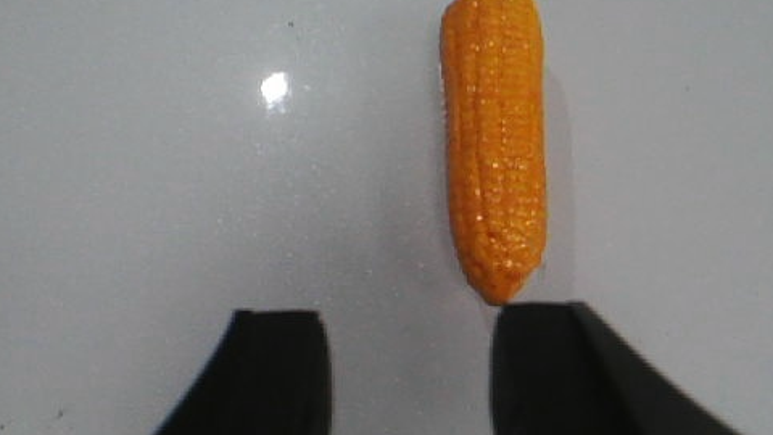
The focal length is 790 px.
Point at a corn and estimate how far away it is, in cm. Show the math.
Position in the image: (491, 47)
Edge pixels: (448, 145), (543, 143)
Apparent size = √((543 − 448)² + (145 − 143)²) = 95 px
Real size ≈ 3.7 cm
Distance = focal length × real size ÷ apparent size = 790 × 3.7 ÷ 95 = 30.8 cm
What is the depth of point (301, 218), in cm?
34.1
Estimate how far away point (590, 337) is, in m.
0.105
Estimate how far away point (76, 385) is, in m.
0.320
